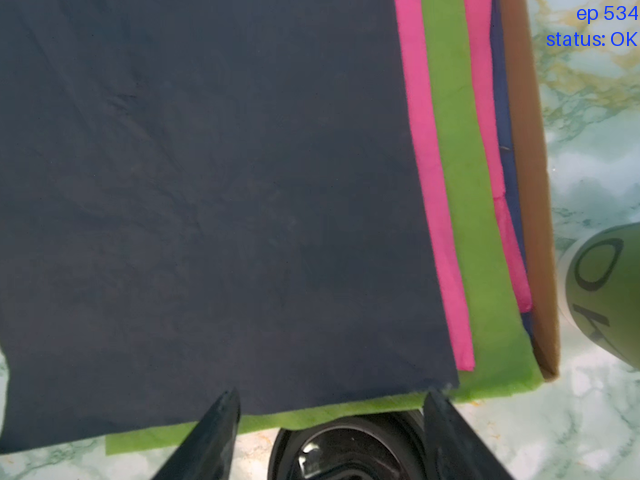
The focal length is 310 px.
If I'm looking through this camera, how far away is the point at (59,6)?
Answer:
14.2 centimetres
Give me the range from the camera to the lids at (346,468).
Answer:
14.1 centimetres
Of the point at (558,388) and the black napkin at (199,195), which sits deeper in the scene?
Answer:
The point at (558,388)
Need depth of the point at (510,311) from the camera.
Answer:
13.4 centimetres
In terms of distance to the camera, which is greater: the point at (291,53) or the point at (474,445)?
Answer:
The point at (291,53)
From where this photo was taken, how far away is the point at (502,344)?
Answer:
13.0 centimetres
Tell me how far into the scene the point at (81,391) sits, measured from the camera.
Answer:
13.7 centimetres
